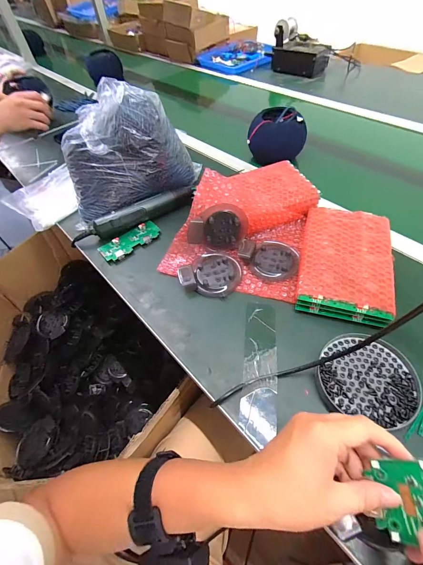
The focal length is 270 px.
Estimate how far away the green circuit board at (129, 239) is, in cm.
52.0
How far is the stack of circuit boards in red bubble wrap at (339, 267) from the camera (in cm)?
44.1
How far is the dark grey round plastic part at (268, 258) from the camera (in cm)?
46.5
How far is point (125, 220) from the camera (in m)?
0.52
